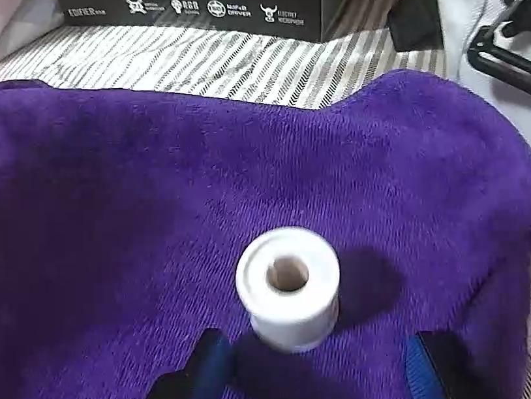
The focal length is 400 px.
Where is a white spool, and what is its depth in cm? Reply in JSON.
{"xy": [287, 288], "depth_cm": 11.7}
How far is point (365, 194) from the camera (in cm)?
14.0
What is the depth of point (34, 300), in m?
0.136
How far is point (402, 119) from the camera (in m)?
0.134
